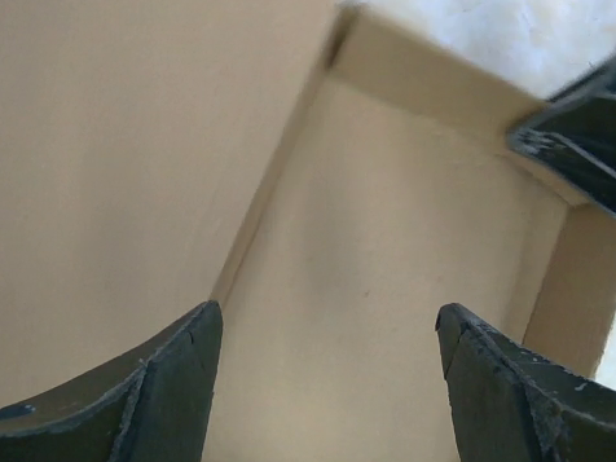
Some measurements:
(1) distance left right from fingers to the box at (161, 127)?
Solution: Left: 0.093 metres.
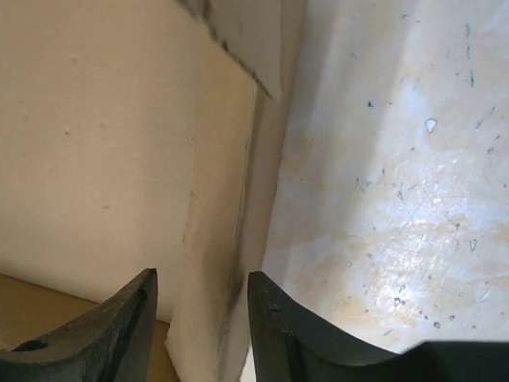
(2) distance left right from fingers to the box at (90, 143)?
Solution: Left: 0.062 metres.
